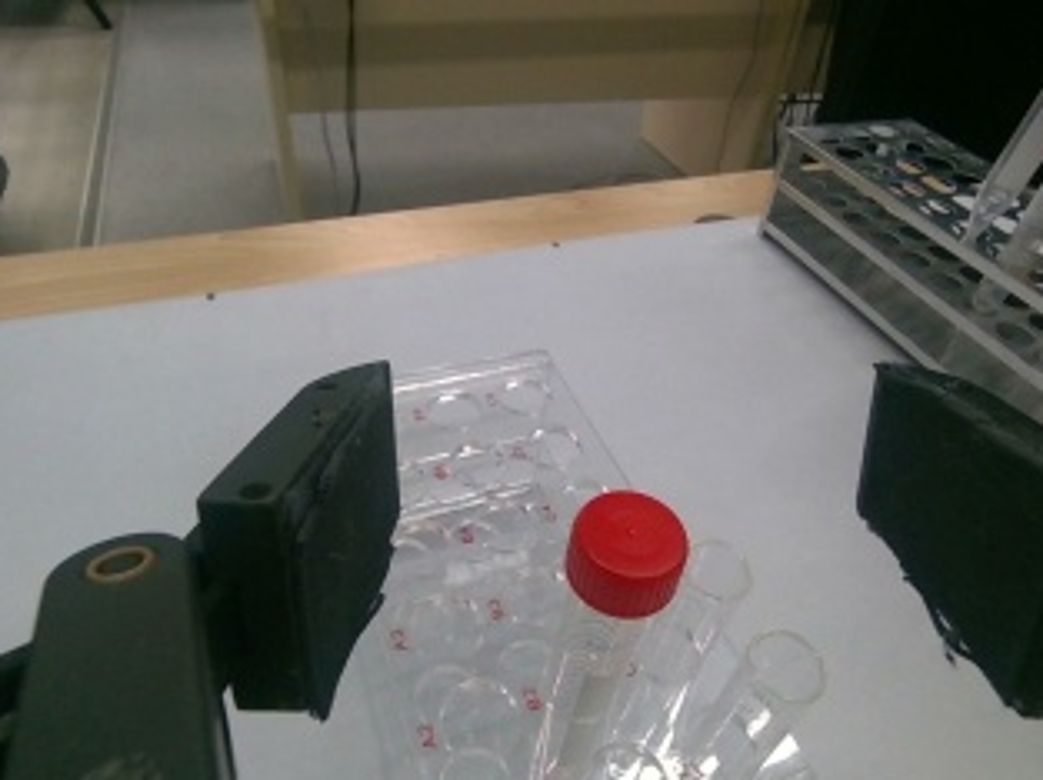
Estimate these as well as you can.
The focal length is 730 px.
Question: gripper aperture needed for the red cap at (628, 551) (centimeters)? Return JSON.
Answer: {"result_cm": 2}

